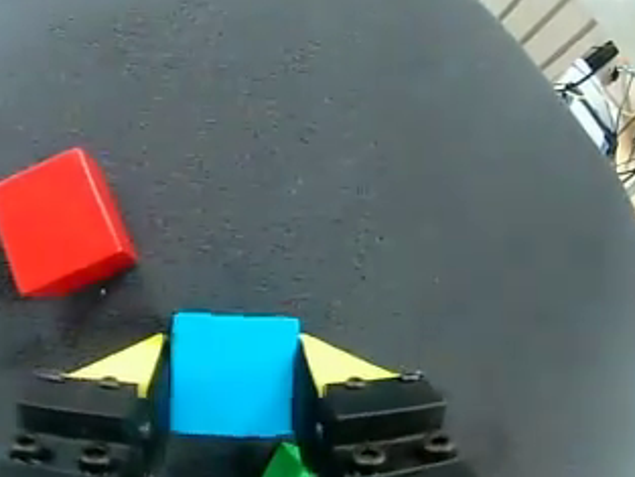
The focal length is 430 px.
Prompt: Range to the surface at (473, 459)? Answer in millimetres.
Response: 143 mm

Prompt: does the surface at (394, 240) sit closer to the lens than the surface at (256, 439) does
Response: No

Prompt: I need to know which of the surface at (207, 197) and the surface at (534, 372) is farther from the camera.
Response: The surface at (534, 372)

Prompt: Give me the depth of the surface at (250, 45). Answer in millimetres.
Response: 146 mm

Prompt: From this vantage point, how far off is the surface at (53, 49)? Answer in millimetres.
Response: 125 mm

